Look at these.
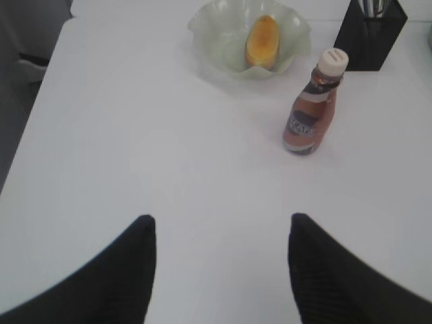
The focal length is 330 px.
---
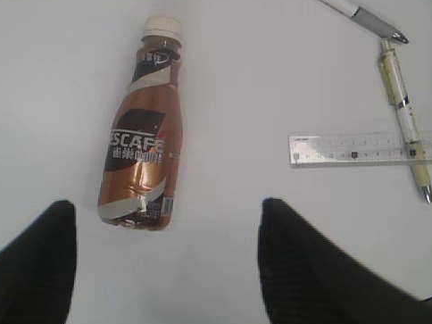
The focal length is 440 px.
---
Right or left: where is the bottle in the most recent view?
left
